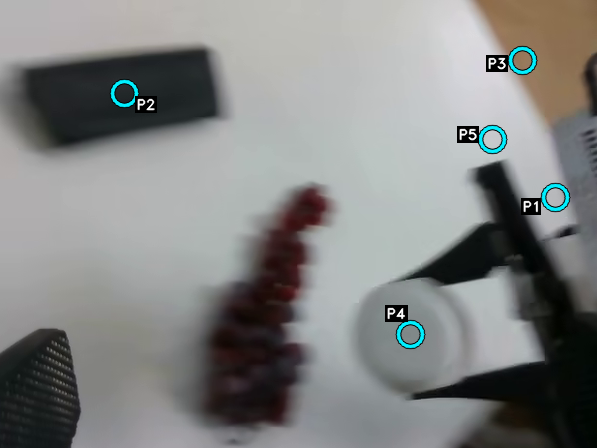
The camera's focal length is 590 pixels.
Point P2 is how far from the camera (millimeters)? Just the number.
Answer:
524
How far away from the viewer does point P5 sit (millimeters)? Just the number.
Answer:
825
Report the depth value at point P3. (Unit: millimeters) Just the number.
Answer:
2083
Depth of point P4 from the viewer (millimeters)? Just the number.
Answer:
232
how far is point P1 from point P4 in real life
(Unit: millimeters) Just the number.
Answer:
707
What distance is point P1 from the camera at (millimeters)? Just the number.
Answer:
854
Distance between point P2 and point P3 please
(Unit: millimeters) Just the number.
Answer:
1877
